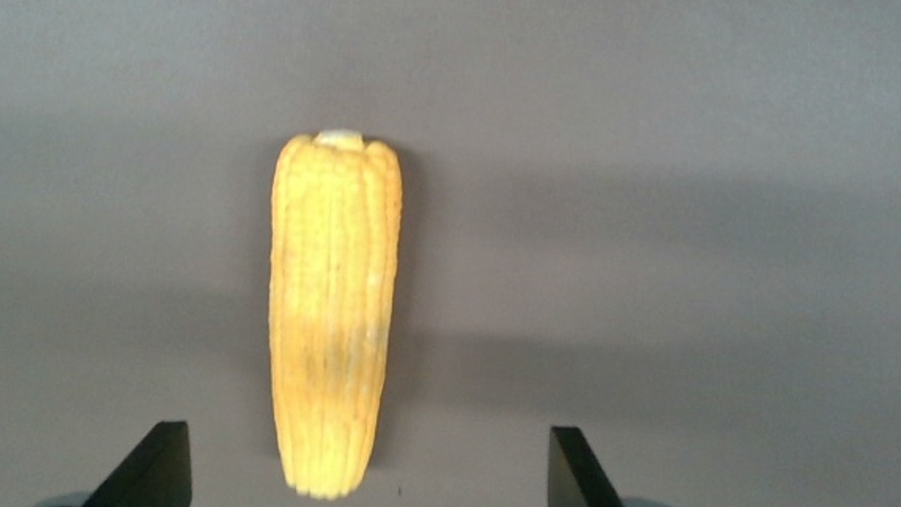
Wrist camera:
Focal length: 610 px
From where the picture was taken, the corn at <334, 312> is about 9.1in away.
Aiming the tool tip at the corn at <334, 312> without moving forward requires 0.7in to the left and 0.6in up.
